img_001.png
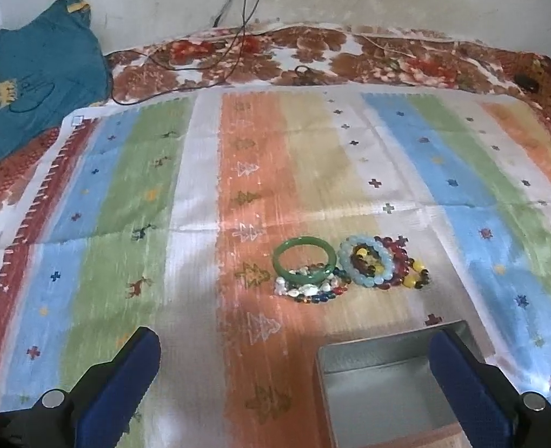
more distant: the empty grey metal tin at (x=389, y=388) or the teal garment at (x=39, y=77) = teal garment
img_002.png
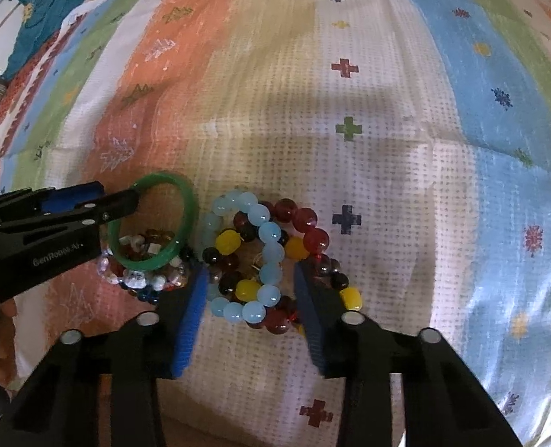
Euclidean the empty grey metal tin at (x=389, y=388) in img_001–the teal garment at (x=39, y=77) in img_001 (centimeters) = 102.1
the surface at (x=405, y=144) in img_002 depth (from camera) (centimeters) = 14.4
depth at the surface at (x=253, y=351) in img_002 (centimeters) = 14.0
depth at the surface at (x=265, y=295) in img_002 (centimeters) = 13.0
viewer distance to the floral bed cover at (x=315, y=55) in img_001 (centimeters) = 82.4
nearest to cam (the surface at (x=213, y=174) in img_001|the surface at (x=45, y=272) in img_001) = surface at (x=45, y=272) in img_001
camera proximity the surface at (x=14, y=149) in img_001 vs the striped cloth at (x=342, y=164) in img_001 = striped cloth at (x=342, y=164) in img_001
